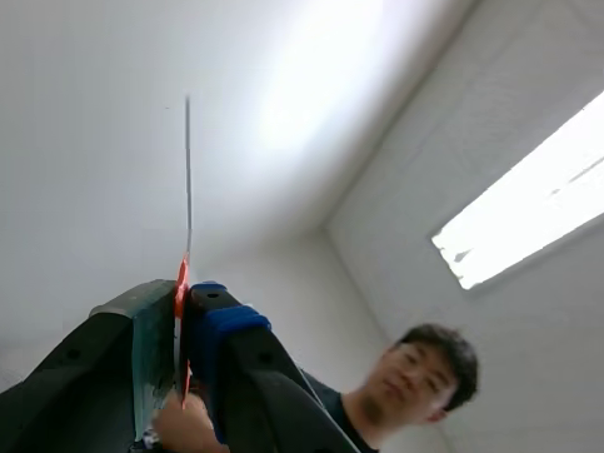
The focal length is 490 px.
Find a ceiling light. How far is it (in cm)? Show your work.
Pixel: (535, 190)
Edges: (523, 159), (579, 226)
Size in the image = √((579 - 523)² + (226 - 159)²) = 87 px
Actual size ≈ 25.0 cm
Depth = focal length · actual size / size in the image = 490 · 25.0 / 87 = 140.8 cm
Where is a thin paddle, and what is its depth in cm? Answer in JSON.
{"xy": [188, 177], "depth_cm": 161.5}
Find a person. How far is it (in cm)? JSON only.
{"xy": [410, 389], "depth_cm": 81.4}
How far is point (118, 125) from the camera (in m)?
1.258
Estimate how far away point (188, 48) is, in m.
1.121
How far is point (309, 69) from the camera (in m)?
1.365
